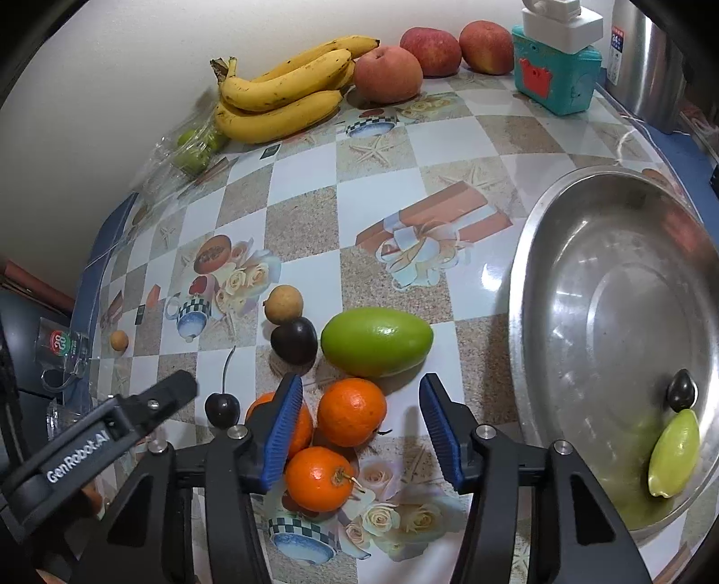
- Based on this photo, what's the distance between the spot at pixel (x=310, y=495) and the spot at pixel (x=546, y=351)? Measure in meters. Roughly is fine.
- about 0.15 meters
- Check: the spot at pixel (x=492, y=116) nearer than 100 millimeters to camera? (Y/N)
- N
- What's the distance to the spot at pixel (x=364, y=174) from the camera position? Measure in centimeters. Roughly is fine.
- about 20 centimeters
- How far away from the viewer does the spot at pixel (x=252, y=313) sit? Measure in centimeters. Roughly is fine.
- about 20 centimeters
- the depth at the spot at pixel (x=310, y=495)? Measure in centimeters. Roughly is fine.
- about 11 centimeters
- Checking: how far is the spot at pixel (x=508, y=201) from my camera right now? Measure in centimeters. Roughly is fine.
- about 16 centimeters
